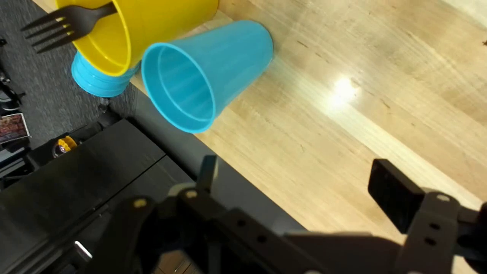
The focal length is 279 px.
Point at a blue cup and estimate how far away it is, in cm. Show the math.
Position in the image: (240, 64)
Edges: (200, 33), (221, 111)
Span in pixels = √((221 − 200)² + (111 − 33)²) = 81 px
Physical span ≈ 6.3 cm
Distance = focal length × physical span / span in pixels = 279 × 6.3 / 81 = 21.7 cm
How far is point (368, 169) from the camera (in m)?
0.300
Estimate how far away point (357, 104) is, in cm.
26.7
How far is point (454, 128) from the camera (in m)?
0.232
